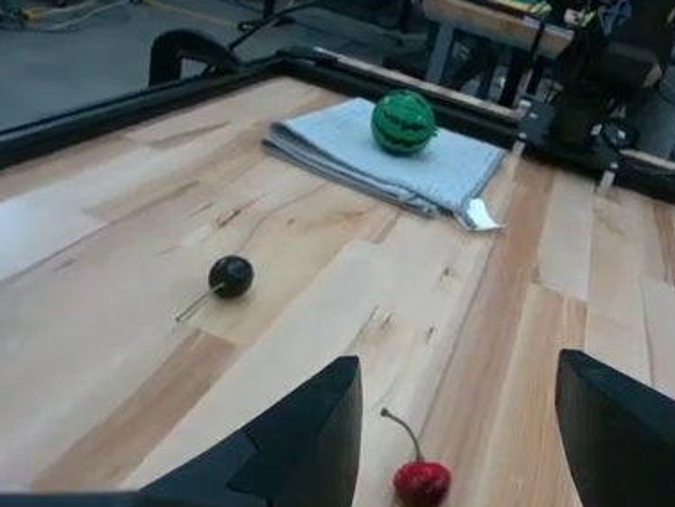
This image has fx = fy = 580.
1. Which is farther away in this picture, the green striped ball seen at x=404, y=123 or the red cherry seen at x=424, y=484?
The green striped ball.
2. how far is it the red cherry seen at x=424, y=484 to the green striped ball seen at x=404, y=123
Roughly 14.7 inches.
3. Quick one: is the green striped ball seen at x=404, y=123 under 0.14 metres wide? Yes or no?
Yes.
